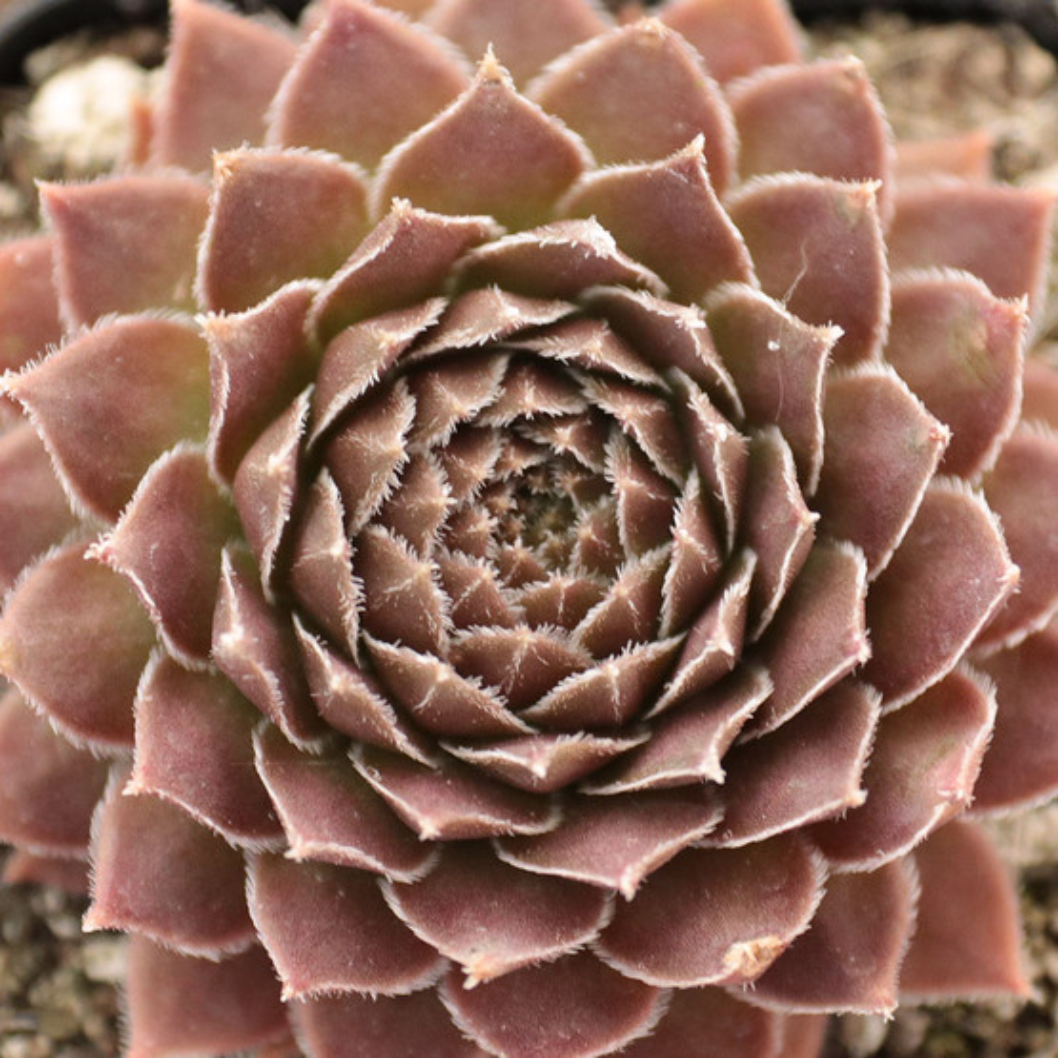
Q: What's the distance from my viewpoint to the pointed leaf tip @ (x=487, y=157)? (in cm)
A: 13.1 centimeters.
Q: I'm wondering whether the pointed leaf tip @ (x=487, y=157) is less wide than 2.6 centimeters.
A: Yes.
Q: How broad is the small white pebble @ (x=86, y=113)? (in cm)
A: 0.9 centimeters.
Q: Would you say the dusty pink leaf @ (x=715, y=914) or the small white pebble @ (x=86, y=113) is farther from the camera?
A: The small white pebble.
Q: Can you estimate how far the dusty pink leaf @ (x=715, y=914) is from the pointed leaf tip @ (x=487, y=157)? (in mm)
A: 47 millimeters.
